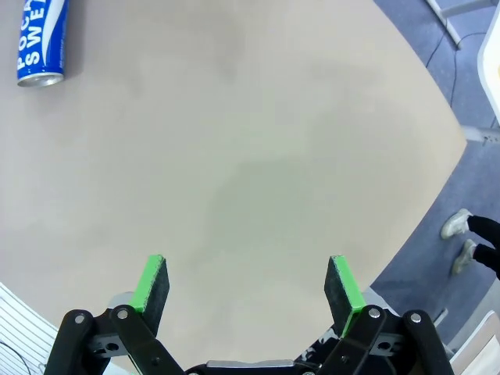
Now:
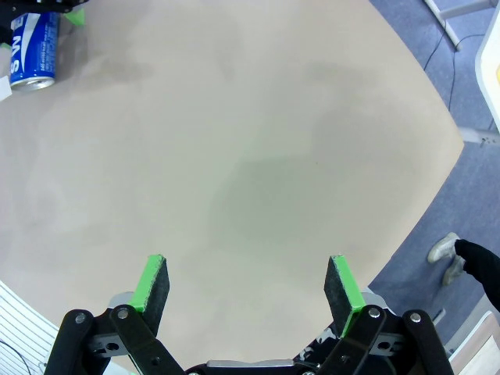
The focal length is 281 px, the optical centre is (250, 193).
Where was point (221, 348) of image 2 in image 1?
[221, 349]
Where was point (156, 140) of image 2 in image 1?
[155, 140]
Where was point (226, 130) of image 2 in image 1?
[226, 129]
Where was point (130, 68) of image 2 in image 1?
[128, 67]
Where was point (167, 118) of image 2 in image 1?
[166, 117]
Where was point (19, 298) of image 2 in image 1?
[19, 298]
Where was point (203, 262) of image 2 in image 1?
[203, 263]
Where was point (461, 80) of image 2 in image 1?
[463, 78]
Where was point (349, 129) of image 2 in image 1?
[350, 128]
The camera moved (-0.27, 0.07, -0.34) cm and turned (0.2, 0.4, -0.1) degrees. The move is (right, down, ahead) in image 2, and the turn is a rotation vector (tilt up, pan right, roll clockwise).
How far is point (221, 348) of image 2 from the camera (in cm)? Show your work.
Match in image 1: (221, 349)
Lens distortion: too large to triangulate
Depth ≈ 34.8 cm
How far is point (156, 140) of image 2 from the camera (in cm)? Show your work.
Match in image 1: (155, 140)
Lens distortion: too large to triangulate
Depth ≈ 27.2 cm
